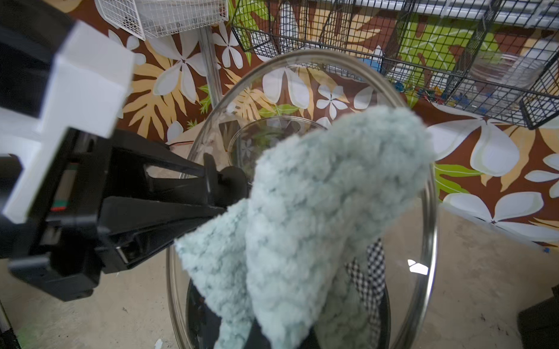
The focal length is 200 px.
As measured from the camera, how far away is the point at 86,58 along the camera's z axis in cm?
7.2

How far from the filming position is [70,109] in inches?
2.98

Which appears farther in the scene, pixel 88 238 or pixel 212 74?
pixel 212 74

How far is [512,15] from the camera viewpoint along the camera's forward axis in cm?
31.4

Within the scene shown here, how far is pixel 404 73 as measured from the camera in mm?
453

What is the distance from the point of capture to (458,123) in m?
0.45

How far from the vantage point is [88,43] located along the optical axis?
75 mm

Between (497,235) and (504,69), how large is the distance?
14.63 inches

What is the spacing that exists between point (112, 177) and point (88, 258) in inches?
1.78

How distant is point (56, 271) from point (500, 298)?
635mm

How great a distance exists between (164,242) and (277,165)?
137mm

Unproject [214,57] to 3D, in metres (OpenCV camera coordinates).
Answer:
(-0.245, -0.411, 0.760)

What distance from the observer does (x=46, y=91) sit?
7.0 cm

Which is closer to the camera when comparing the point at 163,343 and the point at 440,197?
the point at 163,343

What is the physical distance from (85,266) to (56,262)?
0.01m

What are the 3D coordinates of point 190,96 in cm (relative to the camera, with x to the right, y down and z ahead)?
(-34.1, -28.0, 77.3)

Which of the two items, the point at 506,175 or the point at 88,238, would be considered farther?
the point at 506,175

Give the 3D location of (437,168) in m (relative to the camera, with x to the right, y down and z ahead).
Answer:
(0.416, -0.013, 0.532)

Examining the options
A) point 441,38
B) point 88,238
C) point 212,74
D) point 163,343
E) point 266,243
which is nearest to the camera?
point 266,243

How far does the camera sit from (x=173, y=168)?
157 mm

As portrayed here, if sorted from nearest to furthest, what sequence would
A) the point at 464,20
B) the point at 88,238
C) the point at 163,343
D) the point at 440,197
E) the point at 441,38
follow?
1. the point at 88,238
2. the point at 163,343
3. the point at 464,20
4. the point at 441,38
5. the point at 440,197

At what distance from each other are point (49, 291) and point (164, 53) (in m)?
0.71

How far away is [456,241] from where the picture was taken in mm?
468
